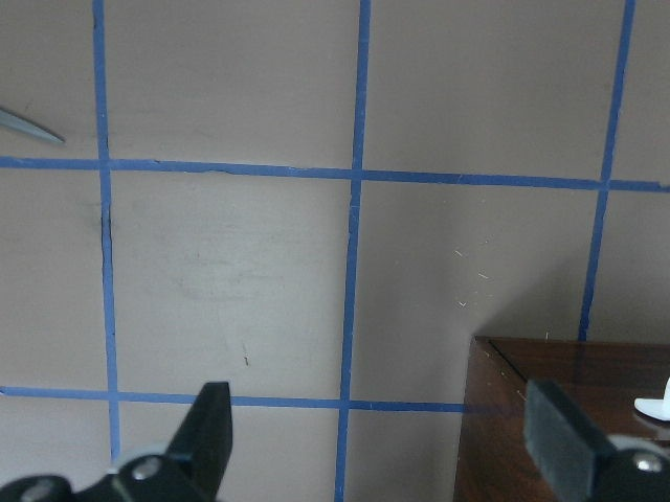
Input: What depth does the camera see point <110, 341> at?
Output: 19.0 inches
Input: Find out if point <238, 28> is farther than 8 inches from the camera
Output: yes
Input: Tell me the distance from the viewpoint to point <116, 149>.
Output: 18.1 inches
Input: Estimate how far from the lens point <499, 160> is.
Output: 18.2 inches
